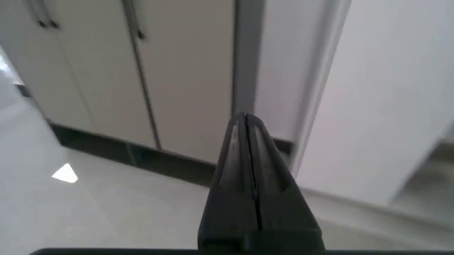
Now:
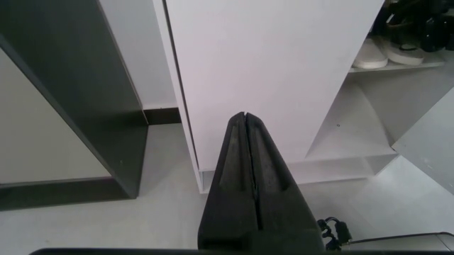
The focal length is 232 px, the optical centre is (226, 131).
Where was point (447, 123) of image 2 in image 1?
out of view
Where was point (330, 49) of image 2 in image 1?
[445, 101]
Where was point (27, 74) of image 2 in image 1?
[236, 76]
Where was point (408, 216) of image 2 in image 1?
out of view
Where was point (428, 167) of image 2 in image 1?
out of view
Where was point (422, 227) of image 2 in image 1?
out of view
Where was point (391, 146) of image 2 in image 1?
out of view
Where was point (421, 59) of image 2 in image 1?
out of view
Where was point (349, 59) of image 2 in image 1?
out of view
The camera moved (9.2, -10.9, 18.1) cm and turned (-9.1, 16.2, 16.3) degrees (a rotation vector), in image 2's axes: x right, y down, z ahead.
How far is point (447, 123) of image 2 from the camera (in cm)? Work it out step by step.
Match in image 1: out of view, so can't triangulate
Depth ≈ 43.5 cm
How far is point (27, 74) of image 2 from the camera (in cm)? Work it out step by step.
Match in image 1: (236, 76)
Lens distortion: small
Corrected for the turn = (236, 76) rotated by (9.1, -16.2, -16.3) degrees = (146, 42)
Shift in x = 146 − 27 = 119 px
Pixels from centre = 146 − 226 = -80 px
Depth = (focal length × move right − pixels from centre × move ahead) ÷ shift = (232 × 9.2 − (-80) × 18.1) ÷ 119 = (2134.4 − (-1448)) ÷ 119 = 3582.4 ÷ 119 = 30.1 cm
